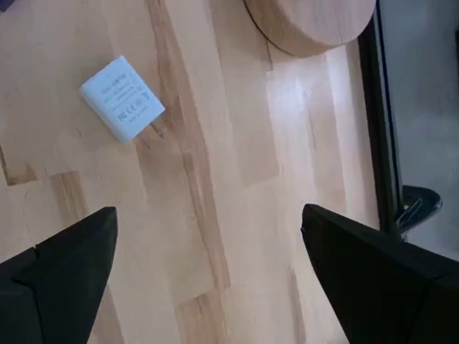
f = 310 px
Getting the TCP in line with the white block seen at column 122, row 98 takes 5.3 cm to the left and 2.8 cm up.
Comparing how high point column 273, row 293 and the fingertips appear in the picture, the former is lower.
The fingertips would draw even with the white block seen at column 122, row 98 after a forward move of 11.1 cm.
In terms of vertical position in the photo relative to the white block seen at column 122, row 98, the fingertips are further down.
